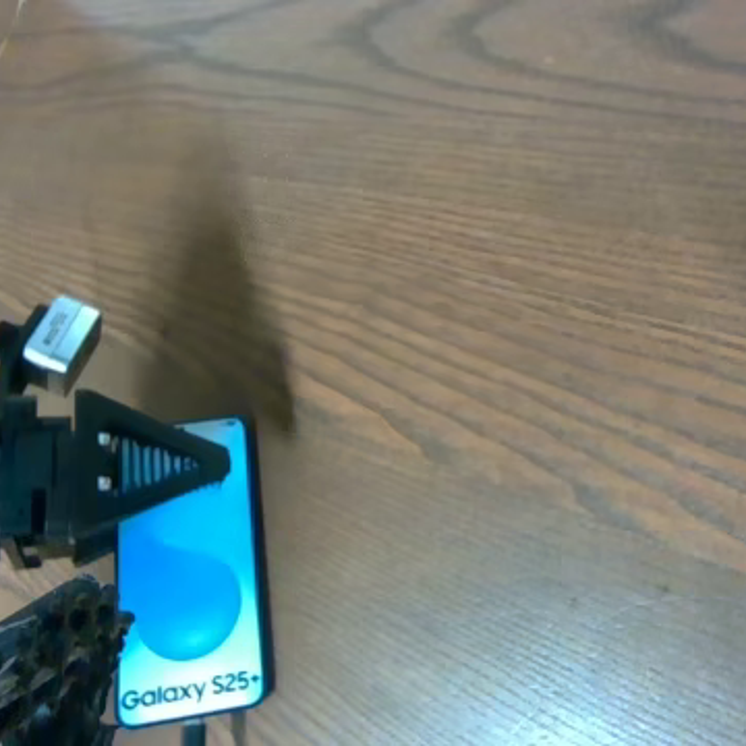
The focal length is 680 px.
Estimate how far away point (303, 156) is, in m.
0.442
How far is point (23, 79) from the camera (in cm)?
67.9
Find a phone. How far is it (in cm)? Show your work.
Position in the image: (191, 572)
Opposite edges: (117, 577), (264, 567)
Span in pixels = sqrt((264 - 117)^2 + (577 - 567)^2) = 147 px
Physical span ≈ 7.6 cm
Depth = focal length * physical span / span in pixels = 680 * 7.6 / 147 = 35.2 cm
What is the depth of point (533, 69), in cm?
37.0
